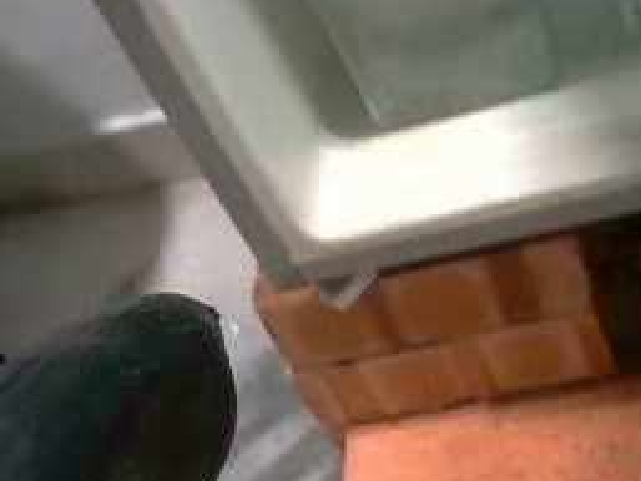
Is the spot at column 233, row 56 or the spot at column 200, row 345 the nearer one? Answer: the spot at column 200, row 345
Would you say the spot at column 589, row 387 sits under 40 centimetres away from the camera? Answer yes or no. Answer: no
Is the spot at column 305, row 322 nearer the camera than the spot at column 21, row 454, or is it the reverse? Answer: the spot at column 21, row 454
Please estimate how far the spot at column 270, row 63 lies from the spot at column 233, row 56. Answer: 4.2 centimetres
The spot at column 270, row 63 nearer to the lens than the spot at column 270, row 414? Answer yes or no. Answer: yes
